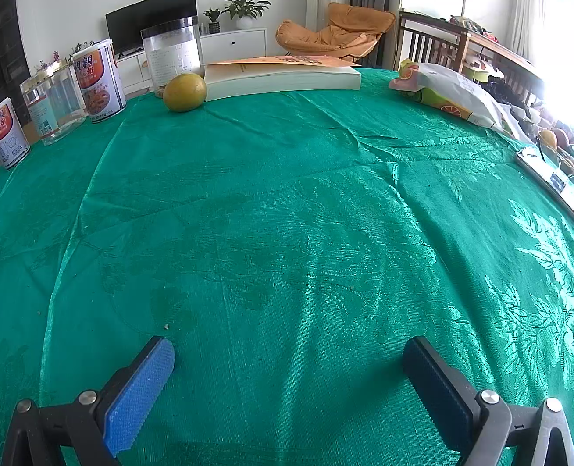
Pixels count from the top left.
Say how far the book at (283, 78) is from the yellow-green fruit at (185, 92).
12.1 cm

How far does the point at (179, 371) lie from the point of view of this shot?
9.9 cm

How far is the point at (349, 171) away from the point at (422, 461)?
18.2 cm

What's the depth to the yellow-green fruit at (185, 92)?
25.5 cm

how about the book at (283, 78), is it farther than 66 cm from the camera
Nope

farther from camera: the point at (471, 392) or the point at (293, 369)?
The point at (293, 369)

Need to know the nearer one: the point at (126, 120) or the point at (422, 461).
The point at (422, 461)

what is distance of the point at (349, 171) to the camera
18.9 cm

